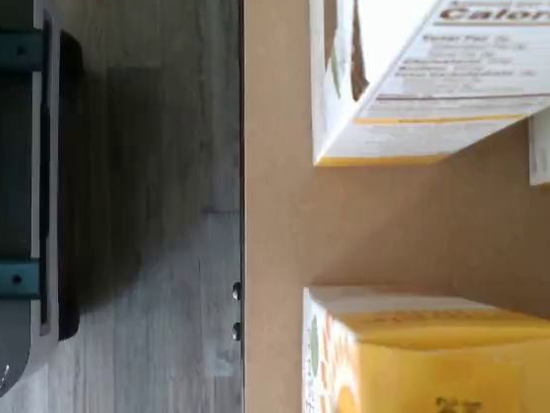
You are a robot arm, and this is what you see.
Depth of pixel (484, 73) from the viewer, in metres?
Roughly 0.117 metres from the viewpoint.
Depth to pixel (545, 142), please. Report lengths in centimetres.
24.0 centimetres from the camera.
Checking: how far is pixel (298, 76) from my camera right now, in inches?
The camera is 10.1 inches from pixel (298, 76).
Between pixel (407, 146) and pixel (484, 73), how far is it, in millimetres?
It comes to 89 millimetres.
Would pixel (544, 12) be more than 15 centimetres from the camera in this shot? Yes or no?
no
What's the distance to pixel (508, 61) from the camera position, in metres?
I'd estimate 0.109 metres.
